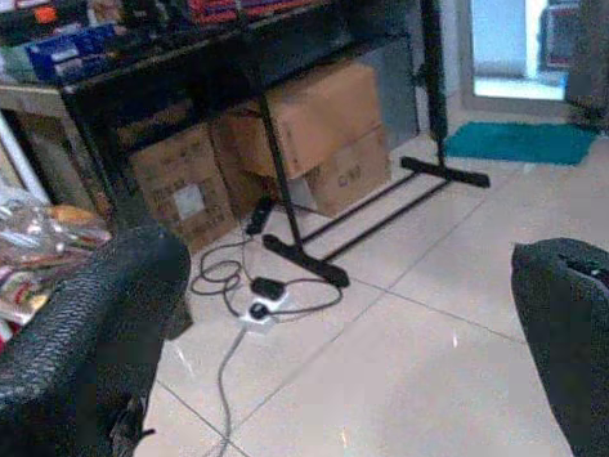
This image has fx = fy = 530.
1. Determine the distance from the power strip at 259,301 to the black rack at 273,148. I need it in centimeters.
38.6 cm
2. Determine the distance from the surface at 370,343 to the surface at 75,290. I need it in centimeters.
117.2 cm
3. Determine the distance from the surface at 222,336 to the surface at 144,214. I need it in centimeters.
35.7 cm
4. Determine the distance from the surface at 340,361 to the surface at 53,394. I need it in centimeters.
114.7 cm
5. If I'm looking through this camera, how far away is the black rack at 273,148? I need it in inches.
52.2 in
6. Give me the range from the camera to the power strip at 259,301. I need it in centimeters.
131.4 cm
